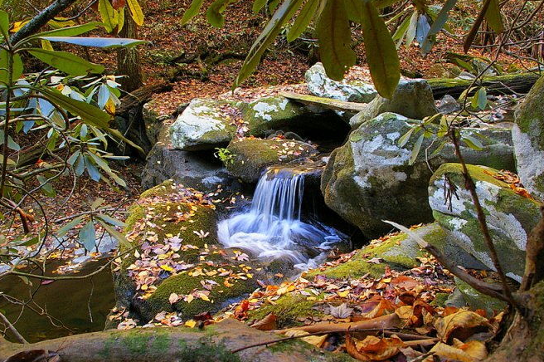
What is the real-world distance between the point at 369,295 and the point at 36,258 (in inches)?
74.8

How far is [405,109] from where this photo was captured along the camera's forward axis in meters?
5.14

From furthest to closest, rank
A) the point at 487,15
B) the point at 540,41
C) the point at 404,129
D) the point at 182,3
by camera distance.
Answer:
the point at 182,3 > the point at 404,129 > the point at 540,41 > the point at 487,15

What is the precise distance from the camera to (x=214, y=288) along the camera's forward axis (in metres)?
4.41

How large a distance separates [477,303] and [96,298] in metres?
4.91

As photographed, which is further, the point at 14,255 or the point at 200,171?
the point at 200,171

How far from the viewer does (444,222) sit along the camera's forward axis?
2534mm

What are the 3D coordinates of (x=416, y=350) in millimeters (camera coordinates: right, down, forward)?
(434, 508, 1220)

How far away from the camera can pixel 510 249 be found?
2184 mm

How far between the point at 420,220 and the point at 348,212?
87 cm

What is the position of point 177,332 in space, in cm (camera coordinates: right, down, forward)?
(-30, 49, 131)

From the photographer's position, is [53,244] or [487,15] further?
[53,244]

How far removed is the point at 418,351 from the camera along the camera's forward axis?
121 cm

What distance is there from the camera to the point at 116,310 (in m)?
4.54

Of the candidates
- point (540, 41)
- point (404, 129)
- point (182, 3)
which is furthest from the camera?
point (182, 3)

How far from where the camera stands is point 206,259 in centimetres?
505

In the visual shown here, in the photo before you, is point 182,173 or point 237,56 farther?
point 237,56

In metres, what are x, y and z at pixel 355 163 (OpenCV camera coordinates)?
(0.98, -0.20, 4.78)

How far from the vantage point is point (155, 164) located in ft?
27.0

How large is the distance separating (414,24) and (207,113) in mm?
6817

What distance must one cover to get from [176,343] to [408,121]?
3722 millimetres

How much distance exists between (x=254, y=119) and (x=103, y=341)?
22.4 ft

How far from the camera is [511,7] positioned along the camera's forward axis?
9.21m
